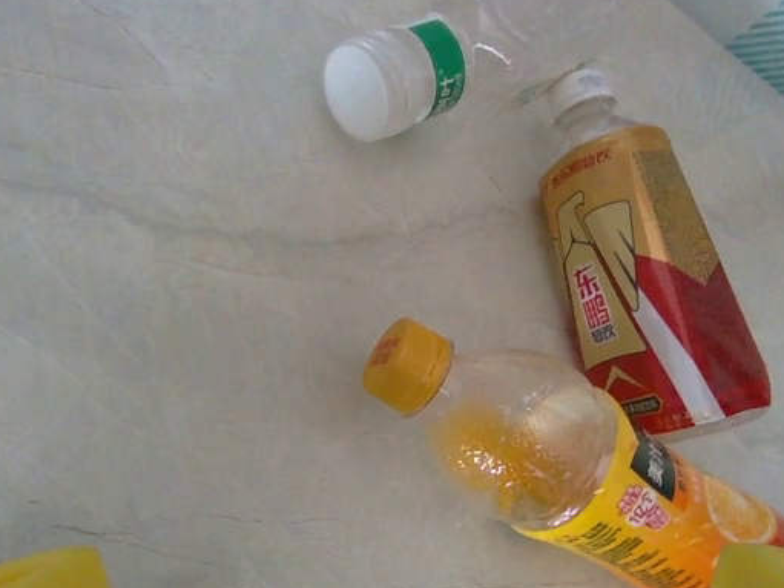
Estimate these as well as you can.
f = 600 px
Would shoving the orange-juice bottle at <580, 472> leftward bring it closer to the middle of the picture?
Yes
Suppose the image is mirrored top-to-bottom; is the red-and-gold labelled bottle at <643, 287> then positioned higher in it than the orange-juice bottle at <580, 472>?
No
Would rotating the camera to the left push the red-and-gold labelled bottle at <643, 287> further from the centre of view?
Yes
